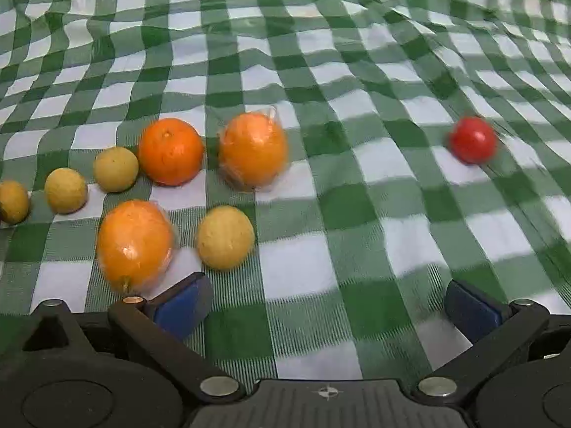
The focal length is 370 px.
Q1. What width must the gripper clear to close on the yellow fruit at (x=226, y=236)? (Unit: mm) Just the number.
A1. 24

Q2. Please compare the yellow fruit at (x=226, y=236) and the fruit group at (x=171, y=147) and say which is nearer to the camera.
A2. yellow fruit

Q3. which is nearer, the red tomato or the checked cloth
A3. red tomato

